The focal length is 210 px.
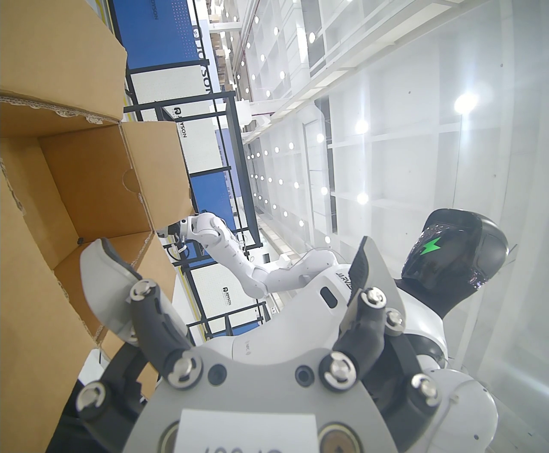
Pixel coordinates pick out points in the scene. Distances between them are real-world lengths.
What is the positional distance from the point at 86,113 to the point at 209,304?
3840 mm

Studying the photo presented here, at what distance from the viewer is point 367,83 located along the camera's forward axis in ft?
10.996

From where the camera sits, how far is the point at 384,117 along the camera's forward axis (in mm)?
3248

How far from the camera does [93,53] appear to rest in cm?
23.5

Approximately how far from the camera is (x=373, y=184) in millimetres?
3765

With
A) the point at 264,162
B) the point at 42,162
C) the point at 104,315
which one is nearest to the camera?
the point at 104,315

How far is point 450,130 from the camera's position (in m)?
2.408

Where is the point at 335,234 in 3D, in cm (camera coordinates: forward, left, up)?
(513.6, -182.4, -11.4)

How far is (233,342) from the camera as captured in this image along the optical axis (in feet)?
1.705

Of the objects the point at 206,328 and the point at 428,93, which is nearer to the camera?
the point at 428,93

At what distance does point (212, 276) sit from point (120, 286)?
365.6 cm

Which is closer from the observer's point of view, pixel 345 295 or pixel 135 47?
pixel 345 295

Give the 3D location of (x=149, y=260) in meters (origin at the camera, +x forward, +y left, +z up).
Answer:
(0.376, 0.210, -0.056)

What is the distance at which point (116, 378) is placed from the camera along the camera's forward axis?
7.0 centimetres

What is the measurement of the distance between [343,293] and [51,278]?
455 mm

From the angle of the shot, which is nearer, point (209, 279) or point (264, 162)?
point (209, 279)

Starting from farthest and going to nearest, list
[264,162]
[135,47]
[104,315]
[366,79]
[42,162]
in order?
[264,162]
[366,79]
[135,47]
[42,162]
[104,315]

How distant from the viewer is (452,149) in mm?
2452

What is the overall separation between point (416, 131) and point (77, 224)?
382.7 centimetres

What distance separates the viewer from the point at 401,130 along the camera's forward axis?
304.2cm

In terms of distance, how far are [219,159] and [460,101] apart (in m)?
3.127

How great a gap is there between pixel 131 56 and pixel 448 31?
3789mm

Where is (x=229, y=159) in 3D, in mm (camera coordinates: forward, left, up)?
(3068, 496, 1056)
